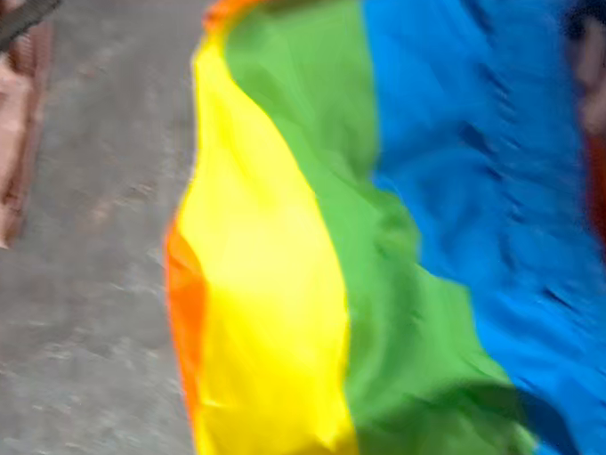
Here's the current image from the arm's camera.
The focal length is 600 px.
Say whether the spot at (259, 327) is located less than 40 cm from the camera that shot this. yes
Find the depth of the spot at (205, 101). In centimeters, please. 23.5
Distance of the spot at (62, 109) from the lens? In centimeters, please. 44.3
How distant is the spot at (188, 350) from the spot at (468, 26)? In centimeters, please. 17.0
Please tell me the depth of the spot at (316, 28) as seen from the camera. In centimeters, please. 19.9
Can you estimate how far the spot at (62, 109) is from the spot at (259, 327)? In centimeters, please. 28.5
